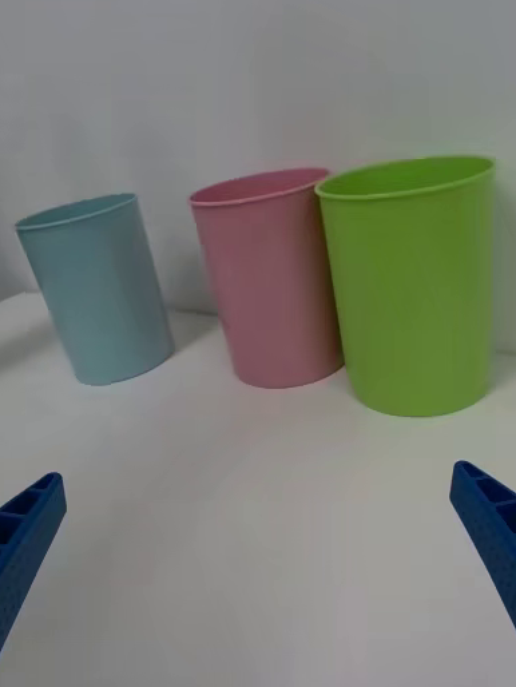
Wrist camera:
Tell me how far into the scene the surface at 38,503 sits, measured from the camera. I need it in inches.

5.4 inches

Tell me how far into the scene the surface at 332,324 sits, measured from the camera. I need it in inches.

23.4 inches

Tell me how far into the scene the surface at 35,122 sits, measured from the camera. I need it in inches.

33.6 inches

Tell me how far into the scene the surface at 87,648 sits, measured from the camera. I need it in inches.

14.2 inches

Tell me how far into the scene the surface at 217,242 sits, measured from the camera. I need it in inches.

20.8 inches

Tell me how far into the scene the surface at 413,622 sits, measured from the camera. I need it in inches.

13.3 inches

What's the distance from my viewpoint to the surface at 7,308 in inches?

42.3 inches

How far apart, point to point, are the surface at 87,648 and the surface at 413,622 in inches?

8.7 inches

